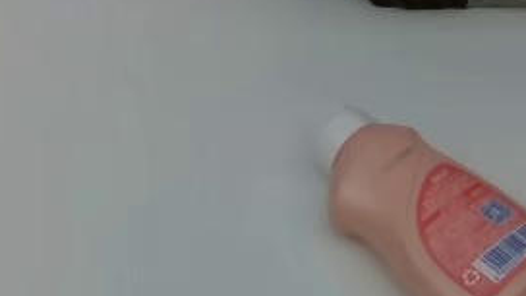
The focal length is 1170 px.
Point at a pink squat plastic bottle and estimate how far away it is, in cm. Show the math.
Pixel: (470, 250)
Opposite edges: (388, 266), (476, 177)
Size in pixels = √((476 - 388)² + (266 - 177)²) = 125 px
Real size ≈ 4.7 cm
Distance from the camera = focal length × real size / size in pixels = 1170 × 4.7 / 125 = 44.0 cm
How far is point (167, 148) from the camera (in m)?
0.483
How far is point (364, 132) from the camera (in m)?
0.453
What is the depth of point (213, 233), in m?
0.457
